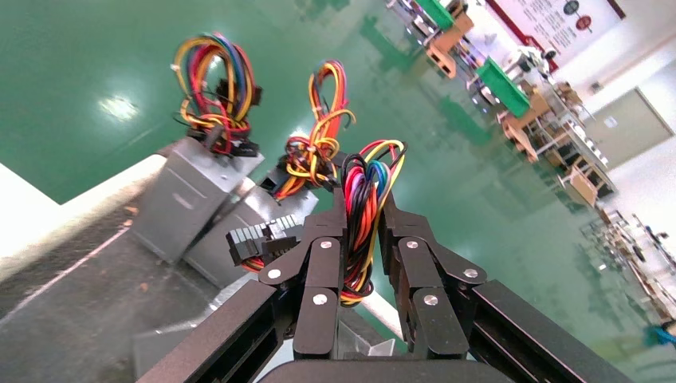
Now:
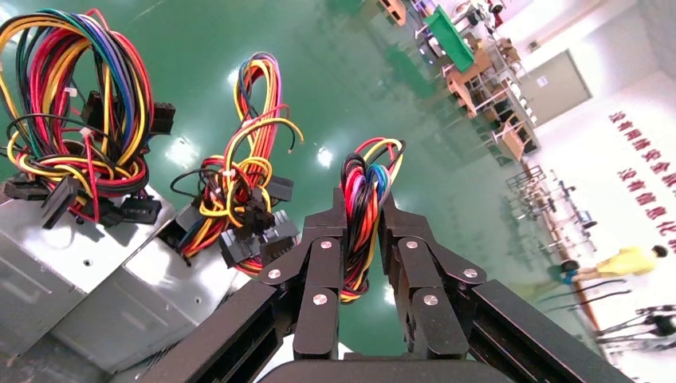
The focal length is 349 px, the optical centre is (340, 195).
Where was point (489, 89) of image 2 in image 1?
[549, 133]
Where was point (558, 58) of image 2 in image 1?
[626, 97]
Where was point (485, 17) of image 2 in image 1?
[538, 64]
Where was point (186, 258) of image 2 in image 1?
[277, 201]
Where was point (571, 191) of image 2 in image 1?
[663, 238]
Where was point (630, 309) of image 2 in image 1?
out of view
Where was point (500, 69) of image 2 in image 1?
[560, 112]
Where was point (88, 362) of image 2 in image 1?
[206, 281]
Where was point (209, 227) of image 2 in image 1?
[293, 182]
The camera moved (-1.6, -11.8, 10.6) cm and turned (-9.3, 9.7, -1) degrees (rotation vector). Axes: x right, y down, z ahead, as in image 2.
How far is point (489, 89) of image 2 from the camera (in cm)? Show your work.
Match in image 1: (549, 133)
Lens distortion: small
With the camera's turn undone = (549, 133) rotated by (9.3, -9.7, 1) degrees = (483, 83)
Parallax in x = 483 - 489 = -6 px, too small to triangulate
Estimated depth ≈ 566.4 cm
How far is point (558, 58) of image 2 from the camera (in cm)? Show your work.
Match in image 1: (626, 97)
Lens distortion: small
With the camera's turn undone = (626, 97) rotated by (9.3, -9.7, 1) degrees = (553, 52)
Parallax in y = 52 - 58 = -6 px, too small to triangulate
Estimated depth ≈ 587.8 cm
